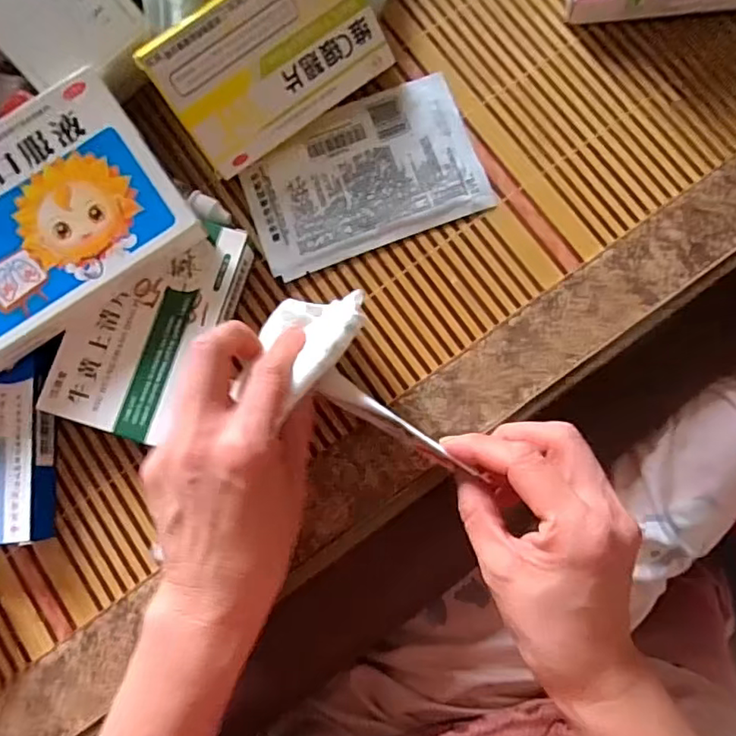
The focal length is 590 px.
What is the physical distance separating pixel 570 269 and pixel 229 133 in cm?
21.1

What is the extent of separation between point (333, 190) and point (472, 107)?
3.88 inches

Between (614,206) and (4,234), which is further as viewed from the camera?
(614,206)

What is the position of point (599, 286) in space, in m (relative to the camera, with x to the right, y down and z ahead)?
(0.132, -0.046, 0.333)

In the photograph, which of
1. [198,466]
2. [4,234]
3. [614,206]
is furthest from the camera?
[614,206]

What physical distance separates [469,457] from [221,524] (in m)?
0.118

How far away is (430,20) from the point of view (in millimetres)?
364

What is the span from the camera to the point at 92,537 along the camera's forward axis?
13.17 inches

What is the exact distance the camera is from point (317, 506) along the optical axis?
32.8cm

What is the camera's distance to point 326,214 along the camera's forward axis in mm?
350

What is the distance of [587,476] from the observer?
26.5 centimetres

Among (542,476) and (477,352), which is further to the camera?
(477,352)

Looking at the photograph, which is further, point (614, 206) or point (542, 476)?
point (614, 206)

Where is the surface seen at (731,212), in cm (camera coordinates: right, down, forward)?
(20.8, -8.9, 33.5)

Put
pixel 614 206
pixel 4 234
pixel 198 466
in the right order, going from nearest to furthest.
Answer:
1. pixel 198 466
2. pixel 4 234
3. pixel 614 206

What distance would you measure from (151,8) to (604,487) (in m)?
0.347

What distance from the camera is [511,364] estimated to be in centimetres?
33.2

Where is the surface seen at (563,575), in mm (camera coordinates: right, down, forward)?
(83, 88, 247)

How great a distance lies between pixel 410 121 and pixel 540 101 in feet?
0.264

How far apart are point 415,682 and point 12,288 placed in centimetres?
33.3

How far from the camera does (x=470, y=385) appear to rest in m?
0.333

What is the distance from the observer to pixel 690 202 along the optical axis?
338 millimetres

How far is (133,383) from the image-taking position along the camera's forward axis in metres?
0.323
